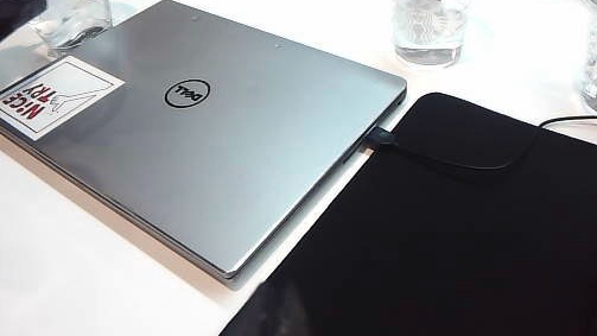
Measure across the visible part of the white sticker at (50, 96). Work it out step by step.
Actual size ≈ 9.0 cm
Edges: (9, 123), (96, 67)
Size in the image = √((96 − 9)² + (123 − 67)²) = 103 px
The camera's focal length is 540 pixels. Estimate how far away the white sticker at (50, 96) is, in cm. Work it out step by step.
Depth = focal length × actual size ÷ size in the image = 540 × 9.0 ÷ 103 = 47.2 cm
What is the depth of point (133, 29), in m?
0.581
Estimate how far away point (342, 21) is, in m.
0.595
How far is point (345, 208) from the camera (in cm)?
38.2
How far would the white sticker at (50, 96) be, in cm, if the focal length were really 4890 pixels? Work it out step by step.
Depth = focal length × actual size ÷ size in the image = 4890 × 9.0 ÷ 103 = 427.3 cm
